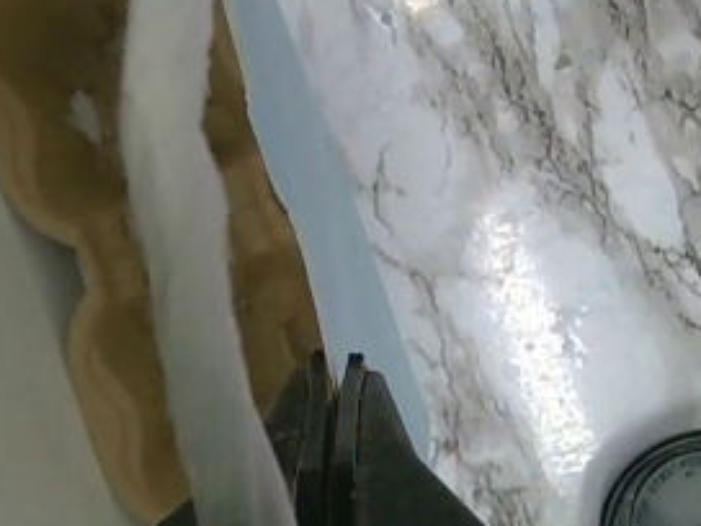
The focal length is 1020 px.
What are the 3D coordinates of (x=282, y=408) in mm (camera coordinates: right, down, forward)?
(-9, 18, 129)

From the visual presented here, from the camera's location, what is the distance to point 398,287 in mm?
404

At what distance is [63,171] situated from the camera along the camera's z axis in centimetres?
25.8

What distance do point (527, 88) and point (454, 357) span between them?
11.0 cm

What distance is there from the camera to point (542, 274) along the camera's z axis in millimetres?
402

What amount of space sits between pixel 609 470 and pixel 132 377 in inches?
8.83

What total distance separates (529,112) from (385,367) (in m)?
0.114

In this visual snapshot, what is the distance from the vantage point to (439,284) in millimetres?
404

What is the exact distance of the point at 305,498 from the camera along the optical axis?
97mm

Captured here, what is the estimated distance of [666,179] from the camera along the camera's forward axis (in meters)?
0.397

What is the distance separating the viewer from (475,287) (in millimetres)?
403

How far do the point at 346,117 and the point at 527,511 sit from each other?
0.577 ft

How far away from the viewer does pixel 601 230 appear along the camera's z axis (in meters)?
0.400

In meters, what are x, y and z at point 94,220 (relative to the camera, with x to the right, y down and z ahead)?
(-0.066, -0.011, 0.262)

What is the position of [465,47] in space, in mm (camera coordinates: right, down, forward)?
(45, -84, 393)

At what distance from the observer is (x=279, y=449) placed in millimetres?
112
